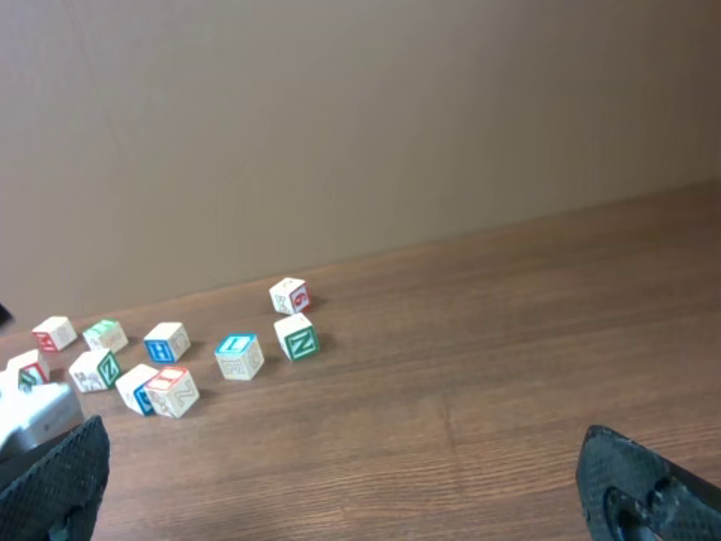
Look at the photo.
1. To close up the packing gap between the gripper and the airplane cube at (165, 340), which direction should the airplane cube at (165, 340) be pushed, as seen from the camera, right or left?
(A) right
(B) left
A
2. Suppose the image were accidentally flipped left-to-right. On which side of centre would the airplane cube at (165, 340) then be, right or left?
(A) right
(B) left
A
